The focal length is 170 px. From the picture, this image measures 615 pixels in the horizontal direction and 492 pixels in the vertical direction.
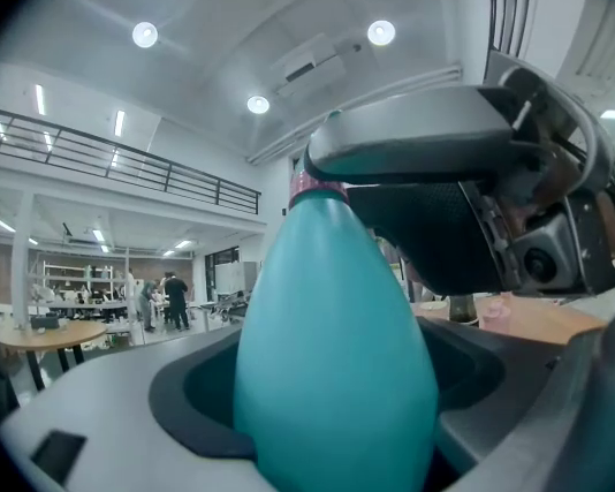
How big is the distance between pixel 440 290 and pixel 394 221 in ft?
0.202

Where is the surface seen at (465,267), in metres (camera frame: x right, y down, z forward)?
(0.099, 0.015, 0.083)

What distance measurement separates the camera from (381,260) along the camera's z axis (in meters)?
0.066

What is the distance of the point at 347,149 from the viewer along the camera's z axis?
58 millimetres

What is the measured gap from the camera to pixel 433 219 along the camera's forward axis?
0.088 metres

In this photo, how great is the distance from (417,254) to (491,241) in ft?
0.153

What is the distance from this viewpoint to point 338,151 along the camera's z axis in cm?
6.0

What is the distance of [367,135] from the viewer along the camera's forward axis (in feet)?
0.175

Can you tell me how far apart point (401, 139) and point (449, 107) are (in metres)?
0.022

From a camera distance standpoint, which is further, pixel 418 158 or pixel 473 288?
pixel 473 288

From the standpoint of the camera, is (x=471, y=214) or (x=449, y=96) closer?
(x=449, y=96)

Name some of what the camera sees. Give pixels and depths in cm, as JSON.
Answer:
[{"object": "collar", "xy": [303, 184], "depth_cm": 9.1}]

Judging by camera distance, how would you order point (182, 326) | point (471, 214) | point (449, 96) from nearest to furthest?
1. point (449, 96)
2. point (471, 214)
3. point (182, 326)

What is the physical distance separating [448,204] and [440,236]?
0.021 meters

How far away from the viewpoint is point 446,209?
0.267 ft

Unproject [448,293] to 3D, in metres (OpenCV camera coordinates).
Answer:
(0.099, 0.035, 0.097)

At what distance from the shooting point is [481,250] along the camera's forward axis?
7.2 cm

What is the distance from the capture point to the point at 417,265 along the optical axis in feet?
0.344
